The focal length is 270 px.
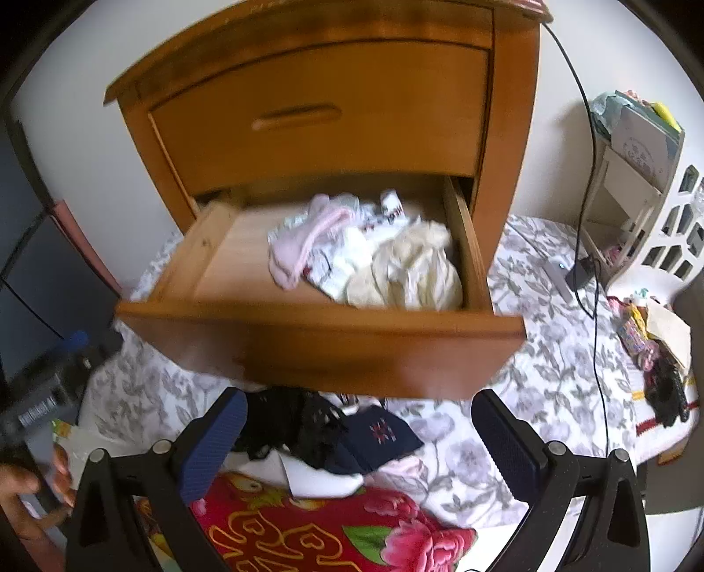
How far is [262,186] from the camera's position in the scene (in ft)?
1.345

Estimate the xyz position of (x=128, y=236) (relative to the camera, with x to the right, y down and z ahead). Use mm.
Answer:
(-1051, -336, 883)

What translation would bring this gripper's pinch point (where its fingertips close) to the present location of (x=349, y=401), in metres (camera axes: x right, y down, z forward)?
(-0.011, 0.091, 0.232)

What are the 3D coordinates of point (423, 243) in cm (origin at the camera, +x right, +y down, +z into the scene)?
(6.7, -6.5, 25.9)

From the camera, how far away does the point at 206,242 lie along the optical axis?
34.1 centimetres

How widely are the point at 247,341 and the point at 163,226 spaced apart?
0.998 m

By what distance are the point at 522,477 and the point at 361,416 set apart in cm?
29.4

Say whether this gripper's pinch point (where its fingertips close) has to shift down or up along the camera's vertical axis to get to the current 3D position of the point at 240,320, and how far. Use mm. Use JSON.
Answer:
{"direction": "up", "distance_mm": 29}

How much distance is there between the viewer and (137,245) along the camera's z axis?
3.050ft

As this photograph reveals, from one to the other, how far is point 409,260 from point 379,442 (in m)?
0.223

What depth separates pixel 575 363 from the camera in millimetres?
371

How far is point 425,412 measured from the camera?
37.3 cm

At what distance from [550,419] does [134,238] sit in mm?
1526

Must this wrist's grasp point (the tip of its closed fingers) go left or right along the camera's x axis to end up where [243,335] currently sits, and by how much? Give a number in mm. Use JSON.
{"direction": "left", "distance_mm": 86}

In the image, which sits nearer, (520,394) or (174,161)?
(174,161)

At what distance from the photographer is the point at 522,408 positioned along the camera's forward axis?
1.148 feet

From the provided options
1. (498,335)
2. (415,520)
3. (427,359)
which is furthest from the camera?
(415,520)

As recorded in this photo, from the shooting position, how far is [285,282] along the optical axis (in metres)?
0.299

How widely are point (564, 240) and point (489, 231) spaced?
0.463m

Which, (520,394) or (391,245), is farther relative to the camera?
(520,394)

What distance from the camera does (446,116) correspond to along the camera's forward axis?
198 mm

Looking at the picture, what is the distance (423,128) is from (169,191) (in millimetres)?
337

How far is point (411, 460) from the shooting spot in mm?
322

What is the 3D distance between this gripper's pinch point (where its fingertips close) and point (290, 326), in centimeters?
6.5

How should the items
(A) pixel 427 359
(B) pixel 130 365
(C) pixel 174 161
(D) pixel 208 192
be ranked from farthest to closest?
(B) pixel 130 365 > (D) pixel 208 192 > (C) pixel 174 161 > (A) pixel 427 359

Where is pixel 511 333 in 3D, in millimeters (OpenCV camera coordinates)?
(97, 15, 148)

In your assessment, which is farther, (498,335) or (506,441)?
(498,335)
